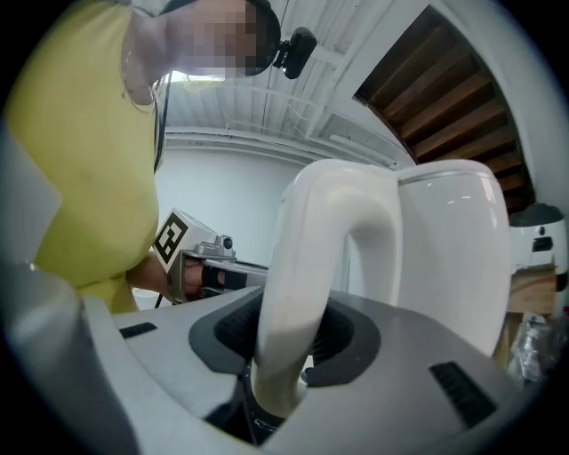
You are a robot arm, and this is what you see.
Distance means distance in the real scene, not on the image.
How long would a straight line from pixel (362, 122) to pixel (177, 120) be?
277 centimeters
More than 270 centimeters between the camera and pixel (239, 113)? Return a boolean.
false
Quick one: depth of pixel (298, 110)?
151 centimeters
Estimate how far from the lens pixel (307, 121) is.
167 centimeters
Would pixel (217, 167) be more than 400 centimeters from the camera in this shot? Return a boolean.
false
How far back from the lens is pixel (266, 230)?
206 centimeters
Pixel (298, 110) to pixel (217, 167), how far?
155 centimeters
